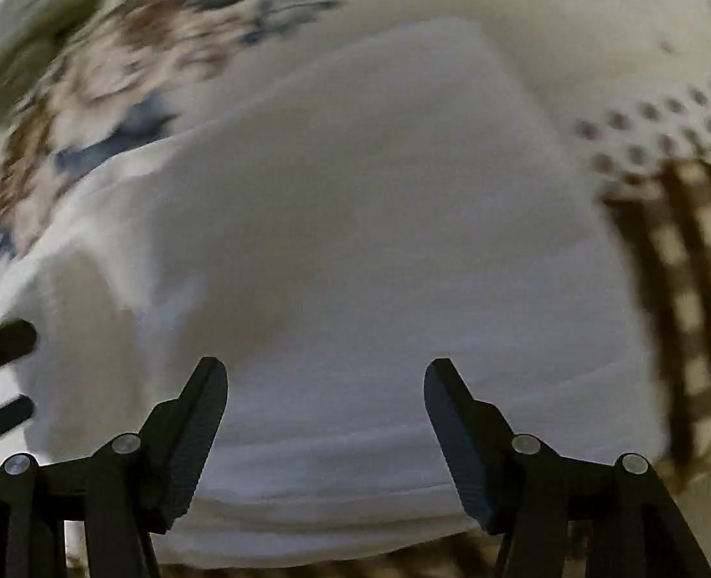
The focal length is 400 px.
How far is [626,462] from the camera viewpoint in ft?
0.22

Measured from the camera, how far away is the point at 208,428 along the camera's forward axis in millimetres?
100

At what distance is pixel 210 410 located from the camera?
10.3cm

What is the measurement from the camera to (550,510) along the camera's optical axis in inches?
2.27

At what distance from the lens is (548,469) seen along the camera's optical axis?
0.07 m

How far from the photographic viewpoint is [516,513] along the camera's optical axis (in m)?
0.06

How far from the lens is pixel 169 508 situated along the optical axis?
6.3 centimetres

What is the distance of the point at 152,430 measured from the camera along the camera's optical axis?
0.255ft

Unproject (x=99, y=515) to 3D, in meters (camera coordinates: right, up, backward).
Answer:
(-0.043, -0.041, -0.050)

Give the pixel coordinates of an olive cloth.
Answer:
[25,63]
